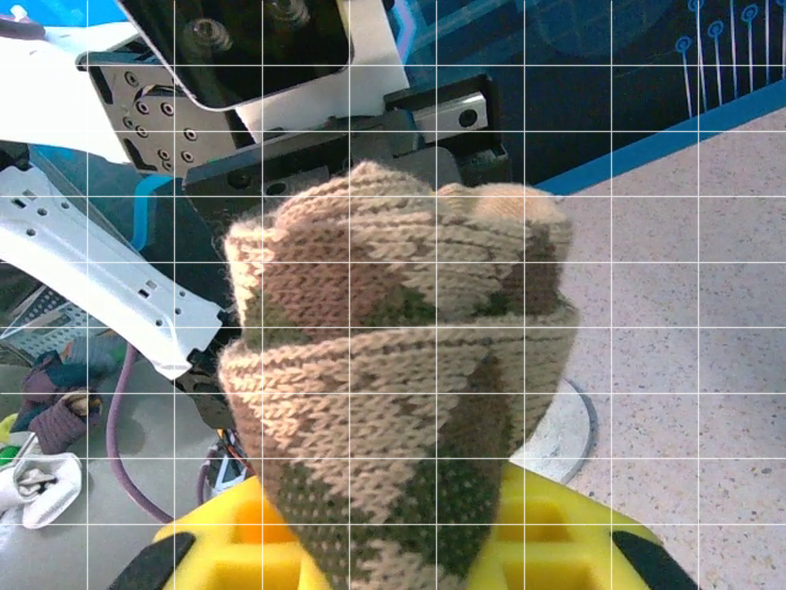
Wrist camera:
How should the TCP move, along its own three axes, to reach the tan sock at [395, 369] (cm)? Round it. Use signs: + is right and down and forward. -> (0, -4, -2)
